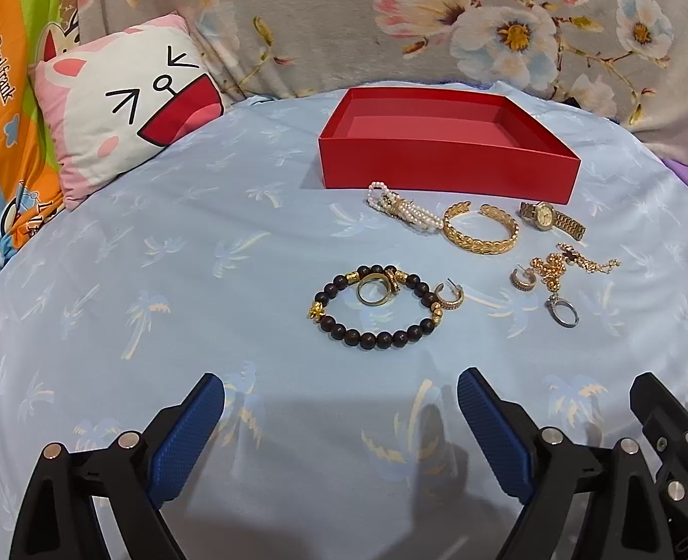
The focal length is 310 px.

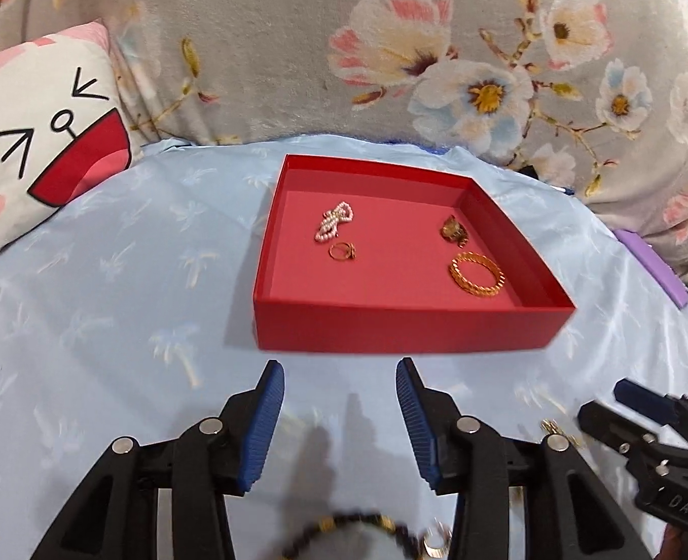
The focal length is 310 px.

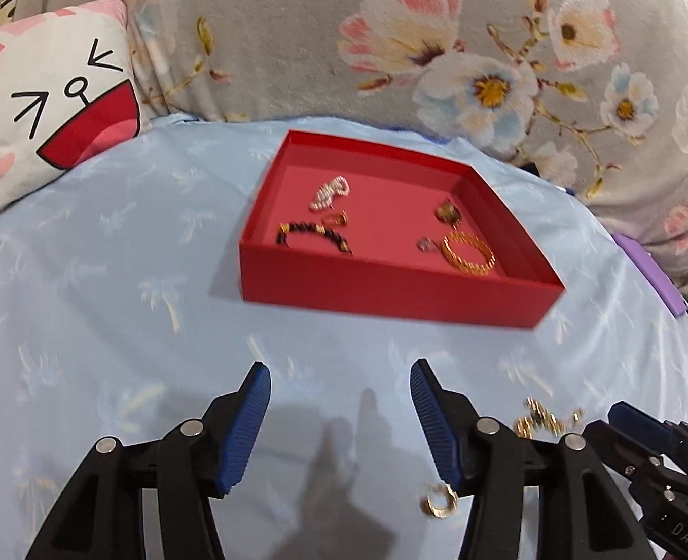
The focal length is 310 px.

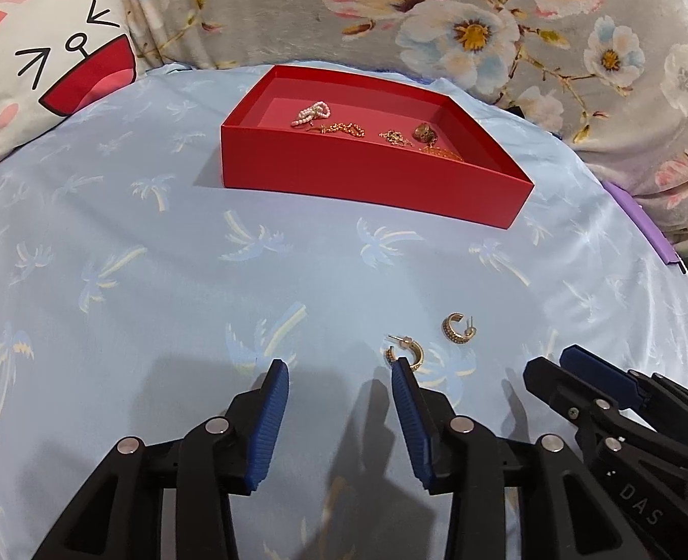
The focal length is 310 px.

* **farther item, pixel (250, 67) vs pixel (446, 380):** Pixel (250, 67)
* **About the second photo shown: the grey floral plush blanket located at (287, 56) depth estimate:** 0.37 meters
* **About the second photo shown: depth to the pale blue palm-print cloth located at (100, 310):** 0.19 meters
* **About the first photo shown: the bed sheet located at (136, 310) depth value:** 0.18 meters
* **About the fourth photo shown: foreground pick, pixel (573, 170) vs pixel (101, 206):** Pixel (101, 206)
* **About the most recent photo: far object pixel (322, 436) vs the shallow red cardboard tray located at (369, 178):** The shallow red cardboard tray located at (369, 178)
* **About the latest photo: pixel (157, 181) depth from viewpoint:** 0.20 meters
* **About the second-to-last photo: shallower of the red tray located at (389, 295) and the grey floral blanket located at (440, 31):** The red tray
